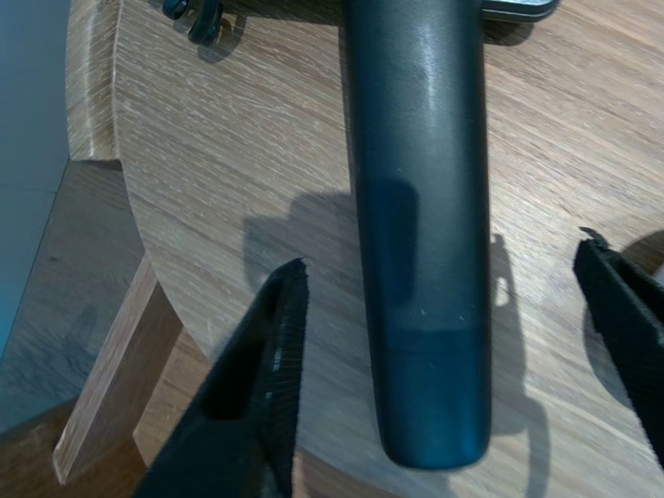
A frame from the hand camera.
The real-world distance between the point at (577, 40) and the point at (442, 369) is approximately 150 millimetres.
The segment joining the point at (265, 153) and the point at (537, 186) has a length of 121 millimetres.
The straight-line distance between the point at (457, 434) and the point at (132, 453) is 253 millimetres.
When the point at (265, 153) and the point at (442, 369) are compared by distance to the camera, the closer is the point at (442, 369).
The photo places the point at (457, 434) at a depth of 168 millimetres.
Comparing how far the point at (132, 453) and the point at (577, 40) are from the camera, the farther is the point at (132, 453).
